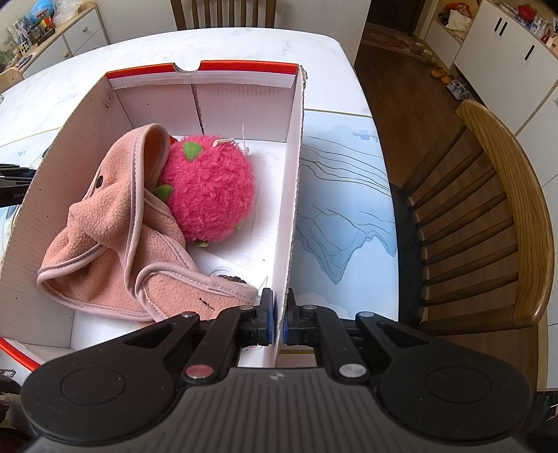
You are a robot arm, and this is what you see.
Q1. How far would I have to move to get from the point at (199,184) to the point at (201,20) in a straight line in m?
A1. About 1.113 meters.

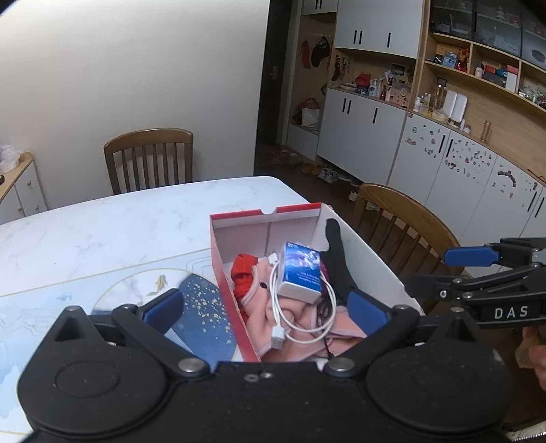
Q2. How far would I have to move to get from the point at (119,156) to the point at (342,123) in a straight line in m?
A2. About 2.019 meters.

